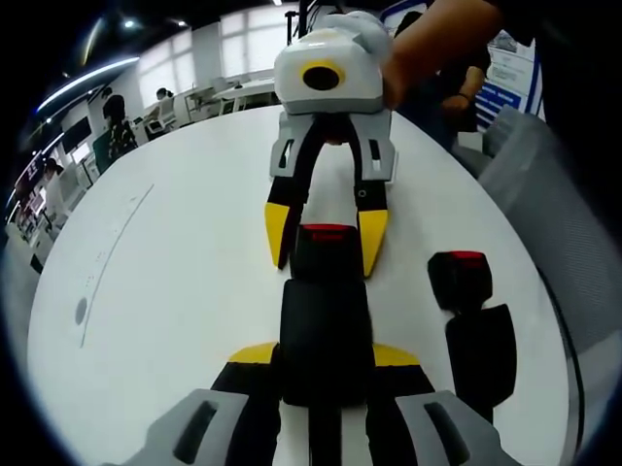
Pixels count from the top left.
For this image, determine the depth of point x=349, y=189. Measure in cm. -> ~23.2 cm.
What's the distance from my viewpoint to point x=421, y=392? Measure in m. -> ~0.059 m.
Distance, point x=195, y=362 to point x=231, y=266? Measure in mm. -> ~88 mm.
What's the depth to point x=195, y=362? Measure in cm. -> ~11.5 cm.
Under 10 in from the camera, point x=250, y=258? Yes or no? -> Yes.
